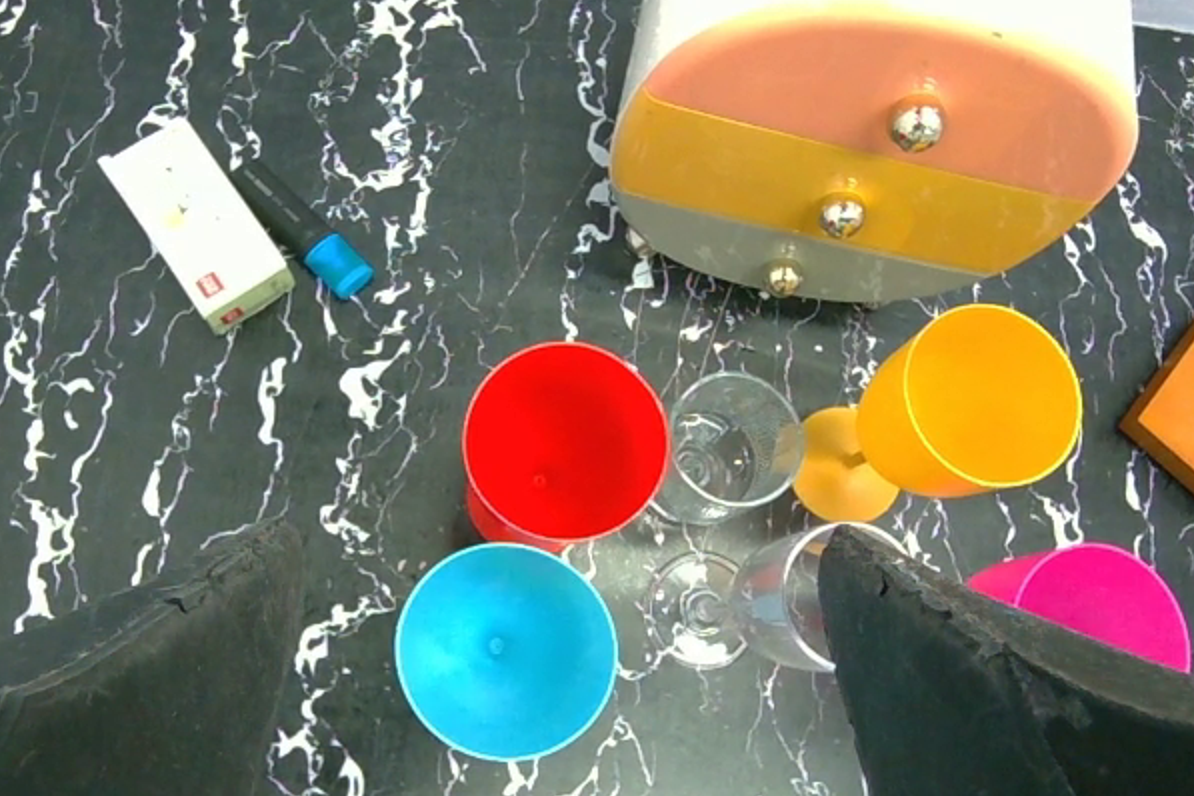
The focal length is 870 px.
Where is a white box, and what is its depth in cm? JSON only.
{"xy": [203, 227], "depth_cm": 48.6}
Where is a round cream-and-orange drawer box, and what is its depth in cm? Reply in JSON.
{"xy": [873, 137], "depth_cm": 37.5}
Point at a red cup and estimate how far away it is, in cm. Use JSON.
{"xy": [567, 431], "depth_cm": 41.9}
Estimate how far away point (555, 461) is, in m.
0.436
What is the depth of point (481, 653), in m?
0.385
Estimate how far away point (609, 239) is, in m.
0.554
